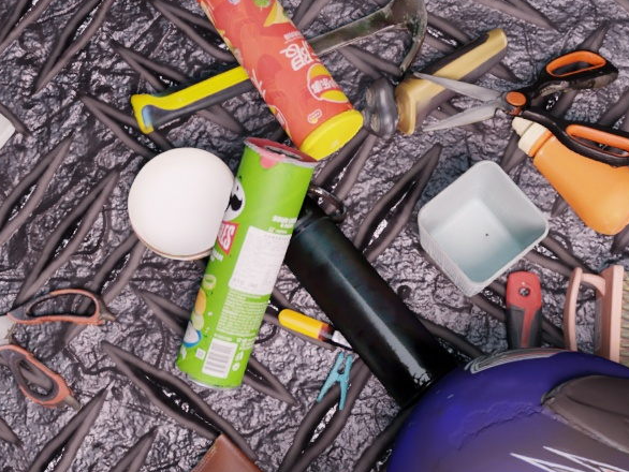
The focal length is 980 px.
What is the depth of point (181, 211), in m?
0.97
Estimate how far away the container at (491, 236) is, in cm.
92.9
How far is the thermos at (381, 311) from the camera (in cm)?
95.7
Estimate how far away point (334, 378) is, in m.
0.97
